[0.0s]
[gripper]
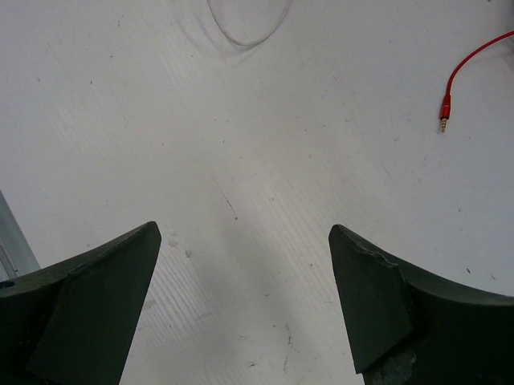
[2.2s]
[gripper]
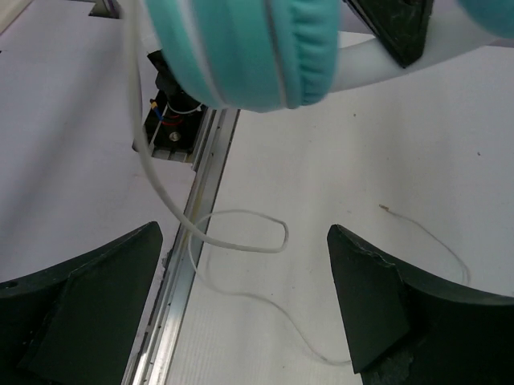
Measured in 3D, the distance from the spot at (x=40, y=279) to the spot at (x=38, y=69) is 74.1 cm.
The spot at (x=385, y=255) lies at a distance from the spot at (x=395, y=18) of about 16.5 cm.
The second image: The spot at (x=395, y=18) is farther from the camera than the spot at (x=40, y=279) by 11.2 cm.
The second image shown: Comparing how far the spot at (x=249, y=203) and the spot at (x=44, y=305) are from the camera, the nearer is the spot at (x=44, y=305).
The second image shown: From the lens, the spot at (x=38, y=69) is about 64.1 cm away.
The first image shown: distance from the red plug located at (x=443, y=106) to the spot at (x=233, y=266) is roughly 23.5 cm
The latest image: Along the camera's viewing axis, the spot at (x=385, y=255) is 10.5 cm out.
